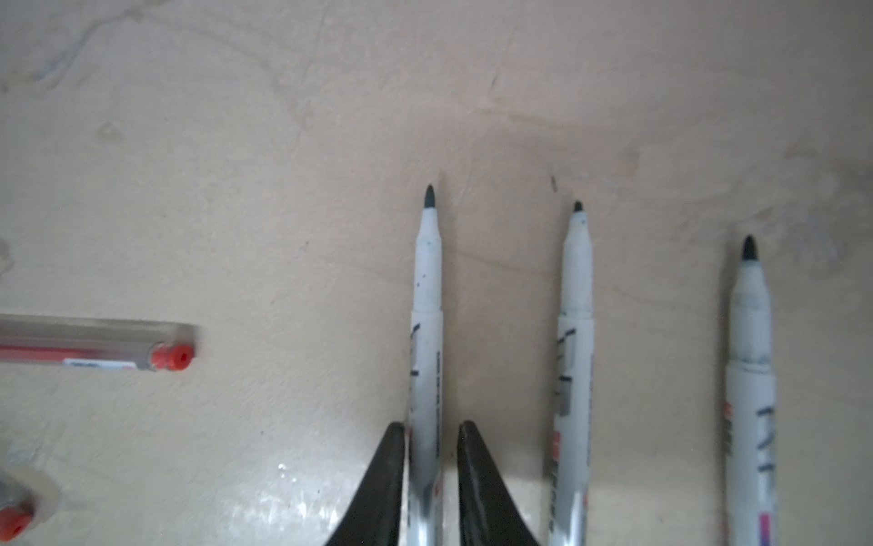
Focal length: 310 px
Left or right: which way must the jaws travel to line up with the white-barrelled pen @ column 750, row 383?
(A) left (B) right
B
Using the camera on my hand, how far up or down is the white-barrelled pen @ column 750, row 383 from where I point?
(A) up by 2.1 cm (B) down by 2.1 cm
A
So how far away from us is the white-barrelled pen @ column 750, row 383 in this picture?
(A) 5.5 cm (B) 8.8 cm
B
